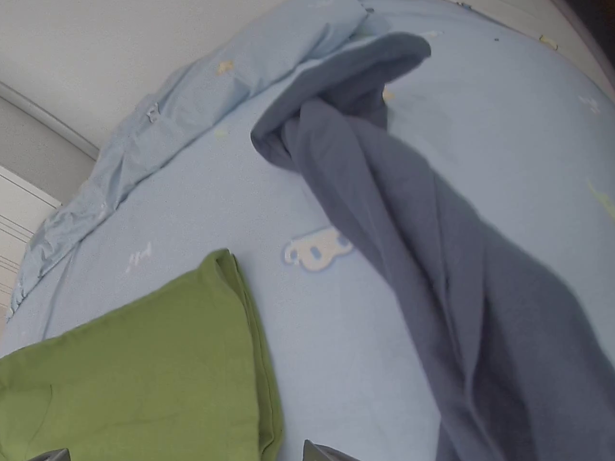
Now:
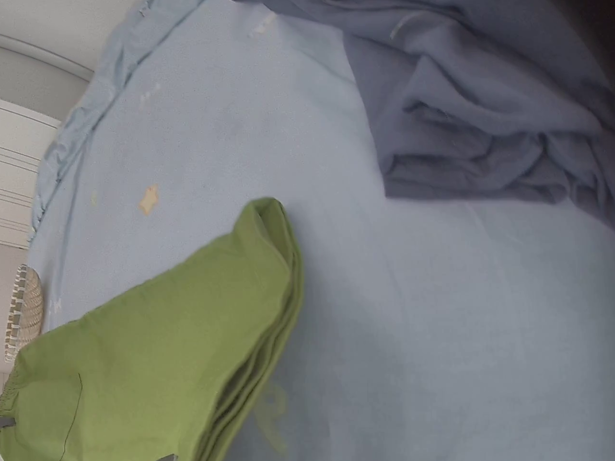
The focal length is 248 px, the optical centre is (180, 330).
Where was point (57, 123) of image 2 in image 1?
[53, 204]
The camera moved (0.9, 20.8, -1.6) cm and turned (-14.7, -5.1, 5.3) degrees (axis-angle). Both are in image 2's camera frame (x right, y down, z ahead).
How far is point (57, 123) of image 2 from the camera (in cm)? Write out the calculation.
Match in image 1: (53, 204)
Lens distortion: too large to triangulate
Depth by eye: about 97.4 cm
